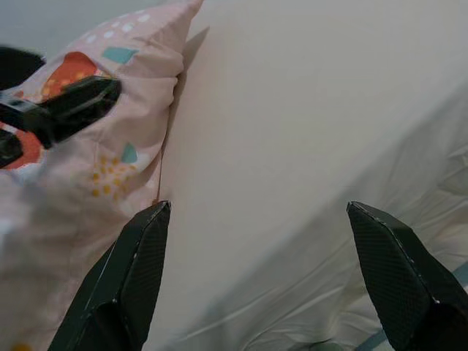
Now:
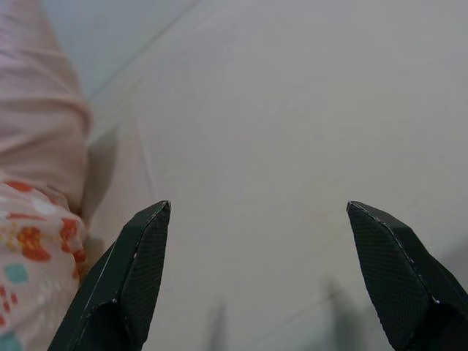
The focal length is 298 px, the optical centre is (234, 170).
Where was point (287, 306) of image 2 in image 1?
[235, 244]
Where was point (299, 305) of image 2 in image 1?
[244, 241]
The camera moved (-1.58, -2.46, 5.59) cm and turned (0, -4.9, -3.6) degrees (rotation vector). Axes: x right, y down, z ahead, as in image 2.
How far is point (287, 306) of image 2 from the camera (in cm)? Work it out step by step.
In image 1: (235, 244)
Lens distortion: small
Without the rotation = (235, 244) rotated by (0, 4.9, 3.6) degrees = (256, 245)
Disparity in y = 245 - 306 = -61 px
Pixels from centre = 245 - 170 = 75 px
Depth = (focal length * move down - pixels from centre * move ahead) / disparity = (298 * (-2.46) - 75 * 5.59) / (-61) = (-733.08 - 419.25) / (-61) = -1152.33 / (-61) = 18.9 cm
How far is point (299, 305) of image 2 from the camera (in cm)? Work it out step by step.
In image 1: (244, 241)
Lens distortion: small
Without the rotation = (244, 241) rotated by (0, 4.9, 3.6) degrees = (265, 243)
Disparity in y = 243 - 305 = -62 px
Pixels from centre = 243 - 170 = 73 px
Depth = (focal length * move down - pixels from centre * move ahead) / disparity = (298 * (-2.46) - 73 * 5.59) / (-62) = (-733.08 - 408.07) / (-62) = -1141.15 / (-62) = 18.4 cm
